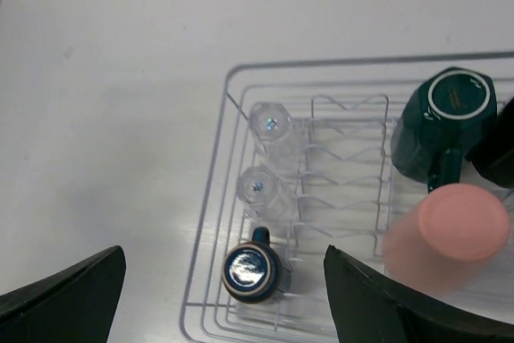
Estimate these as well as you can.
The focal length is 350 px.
- Before I do anything, I need to know how wide the dark green mug at (447, 112) is. In centimetres, please.
- My estimate is 6.9 cm.
- From end to end, how long is the dark green mug at (447, 112)? In centimetres, please.
- I'd put the dark green mug at (447, 112) at 11.7 cm.
- Which is farther away in this picture, the salmon cup or the dark green mug at (447, 112)?
- The dark green mug, it's more distant.
- Let me know the depth of the black mug at (501, 134). In centimetres, please.
- Close to 31.2 cm.
